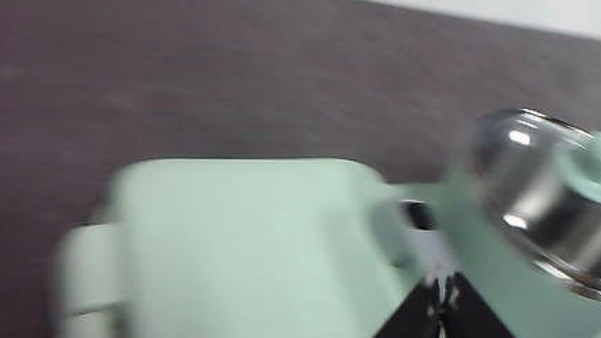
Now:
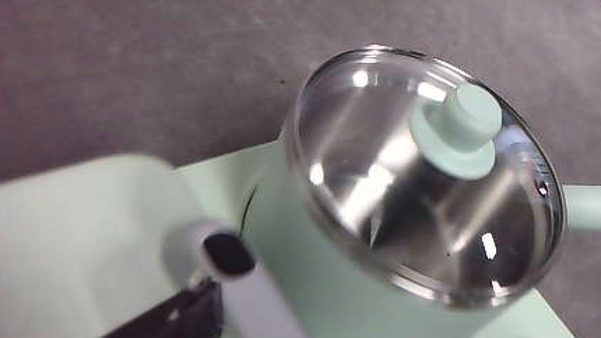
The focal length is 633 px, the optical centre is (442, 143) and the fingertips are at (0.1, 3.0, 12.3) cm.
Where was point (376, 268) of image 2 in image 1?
[523, 251]
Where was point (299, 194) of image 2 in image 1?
[469, 199]
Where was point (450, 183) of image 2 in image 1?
[584, 208]
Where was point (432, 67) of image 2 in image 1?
[573, 134]
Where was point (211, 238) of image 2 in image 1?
[409, 204]
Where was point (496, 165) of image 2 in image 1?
out of view
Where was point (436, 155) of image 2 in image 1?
[575, 184]
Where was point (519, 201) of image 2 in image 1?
out of view
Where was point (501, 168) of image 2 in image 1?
out of view
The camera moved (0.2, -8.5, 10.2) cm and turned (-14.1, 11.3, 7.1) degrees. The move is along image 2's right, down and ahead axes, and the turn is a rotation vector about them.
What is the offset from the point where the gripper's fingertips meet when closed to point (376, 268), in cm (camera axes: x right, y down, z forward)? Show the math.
In image 1: (523, 251)
Lens distortion: small
Corrected for the turn = (523, 251) rotated by (14.1, -11.3, -7.1) degrees = (400, 91)
Disparity in y = 91 − 268 = -177 px
Pixels from centre = 91 − 143 = -52 px
Depth = (focal length × move down − pixels from centre × move ahead) ÷ disparity = (633 × (-8.5) − (-52) × 10.2) ÷ (-177) = (-5380.5 − (-530.4)) ÷ (-177) = -4850.1 ÷ (-177) = 27.4 cm
Right of the camera = (x − centre x) × depth ÷ focal length = (376 − 442) × 27.4 ÷ 633 = -2.9 cm
Down from the camera = (y − centre y) × depth ÷ focal length = (268 − 143) × 27.4 ÷ 633 = 5.4 cm
From the fingertips = (right, down, depth) − fingertips = (-2.9, 5.4, 27.4) − (0.1, 3.0, 12.3) = (-3.0, 2.4, 15.1) cm
Would the fingertips close on that exact spot? no
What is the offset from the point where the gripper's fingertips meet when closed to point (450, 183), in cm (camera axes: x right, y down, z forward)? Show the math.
In image 1: (584, 208)
Lens distortion: small
Corrected for the turn = (584, 208) rotated by (14.1, -11.3, -7.1) degrees = (454, 41)
Disparity in y = 41 − 183 = -142 px
Pixels from centre = 41 − 143 = -102 px
Depth = (focal length × move down − pixels from centre × move ahead) ÷ disparity = (633 × (-8.5) − (-102) × 10.2) ÷ (-142) = (-5380.5 − (-1040.4)) ÷ (-142) = -4340.1 ÷ (-142) = 30.6 cm
Right of the camera = (x − centre x) × depth ÷ focal length = (450 − 442) × 30.6 ÷ 633 = 0.4 cm
Down from the camera = (y − centre y) × depth ÷ focal length = (183 − 143) × 30.6 ÷ 633 = 1.9 cm
From the fingertips = (right, down, depth) − fingertips = (0.4, 1.9, 30.6) − (0.1, 3.0, 12.3) = (0.3, -1.1, 18.3) cm
Would the fingertips close on that exact spot? no
